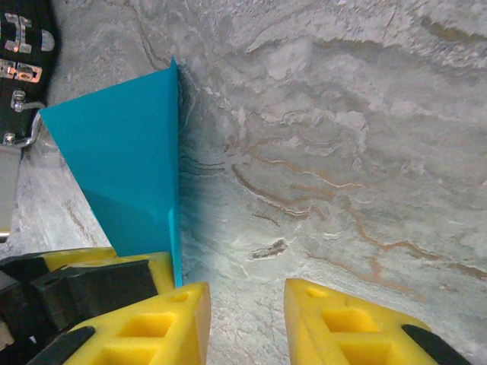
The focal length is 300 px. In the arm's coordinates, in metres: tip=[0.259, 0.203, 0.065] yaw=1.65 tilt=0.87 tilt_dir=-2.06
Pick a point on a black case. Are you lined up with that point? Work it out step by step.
Black case: at (29, 39)
Where the gripper would land, going straight down: (328, 261)
Gap right in the image ≈ -0.330 m
Gap up in the image ≈ 0.194 m
Image right, in the arm's axes = (cos(yaw), sin(yaw)) = (cos(1.65), sin(1.65)) = (-0.079, 0.997)
Image up, in the arm's axes = (-sin(yaw), cos(yaw)) = (-0.997, -0.079)
Move = gap right × image right + gap up × image up = -0.330 × (-0.079, 0.997) + 0.194 × (-0.997, -0.079) = (-0.167, -0.344) m
New position = tip + move = (0.259, 0.203) + (-0.167, -0.344) = (0.092, -0.141) m
Distance to move = √((-0.167)² + (-0.344)²) = 0.382 m
Lined up (within 0.02 m)? 0.382 ≥ 0.02, so no
